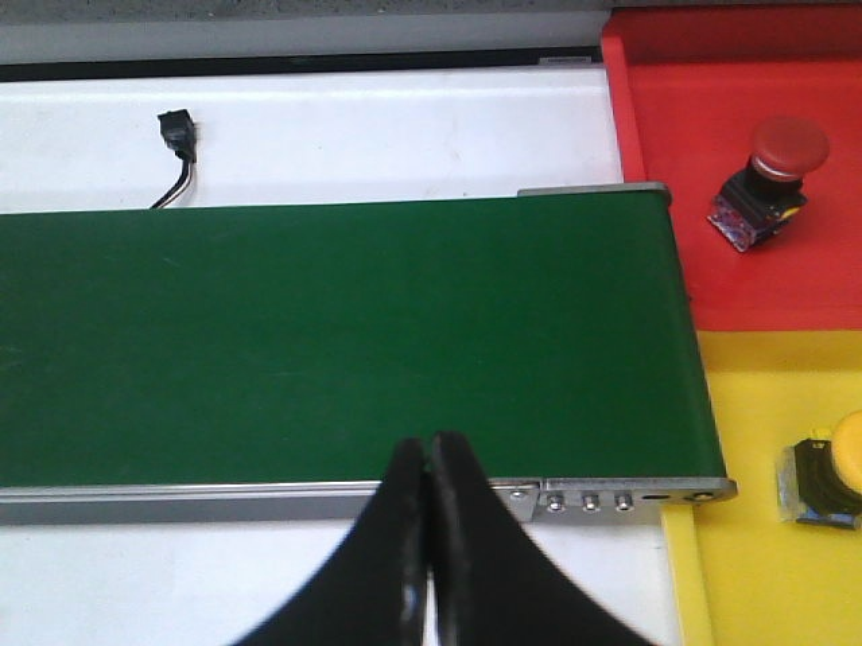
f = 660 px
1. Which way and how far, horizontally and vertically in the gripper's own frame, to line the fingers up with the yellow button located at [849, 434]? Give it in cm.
right by 16.8 centimetres / down by 7.3 centimetres
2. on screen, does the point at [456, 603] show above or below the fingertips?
below
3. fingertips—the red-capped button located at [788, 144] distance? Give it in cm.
31.6 centimetres
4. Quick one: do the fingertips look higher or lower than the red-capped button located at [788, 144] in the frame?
lower
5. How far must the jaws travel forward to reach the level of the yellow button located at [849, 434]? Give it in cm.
14.1 centimetres
